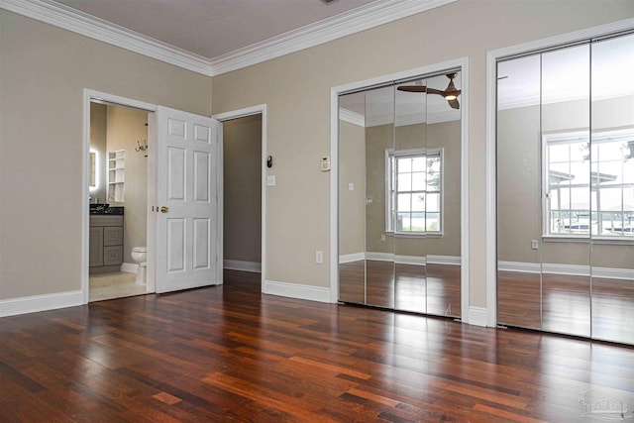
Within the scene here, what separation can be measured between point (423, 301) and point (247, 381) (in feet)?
6.75

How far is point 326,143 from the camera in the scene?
14.7 ft

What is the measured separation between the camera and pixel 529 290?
11.0ft

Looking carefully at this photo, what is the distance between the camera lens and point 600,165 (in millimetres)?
3088

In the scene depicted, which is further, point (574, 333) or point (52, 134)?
point (52, 134)

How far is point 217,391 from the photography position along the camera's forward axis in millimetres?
2123

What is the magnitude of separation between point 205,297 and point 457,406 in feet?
10.7

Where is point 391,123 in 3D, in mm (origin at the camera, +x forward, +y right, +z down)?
(4059, 709, -835)

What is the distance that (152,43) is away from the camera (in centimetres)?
485

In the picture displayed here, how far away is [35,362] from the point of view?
2.55 meters

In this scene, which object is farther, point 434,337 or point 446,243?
point 446,243

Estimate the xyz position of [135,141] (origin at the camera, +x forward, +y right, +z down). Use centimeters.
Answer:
(664, -282, -109)

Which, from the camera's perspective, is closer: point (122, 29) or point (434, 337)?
point (434, 337)

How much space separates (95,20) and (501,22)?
382 cm

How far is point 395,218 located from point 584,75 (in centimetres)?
185

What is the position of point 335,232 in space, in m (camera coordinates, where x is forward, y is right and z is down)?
(4.41, 0.19, 0.21)

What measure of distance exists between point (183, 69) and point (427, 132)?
3203 millimetres

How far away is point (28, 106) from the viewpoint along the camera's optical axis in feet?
12.9

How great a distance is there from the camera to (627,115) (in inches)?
117

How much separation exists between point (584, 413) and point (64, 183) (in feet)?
14.6

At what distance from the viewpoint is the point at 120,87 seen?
15.3ft

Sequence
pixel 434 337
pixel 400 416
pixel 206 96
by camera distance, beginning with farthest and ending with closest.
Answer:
pixel 206 96
pixel 434 337
pixel 400 416

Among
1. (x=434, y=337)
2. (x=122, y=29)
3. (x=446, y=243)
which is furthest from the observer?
(x=122, y=29)
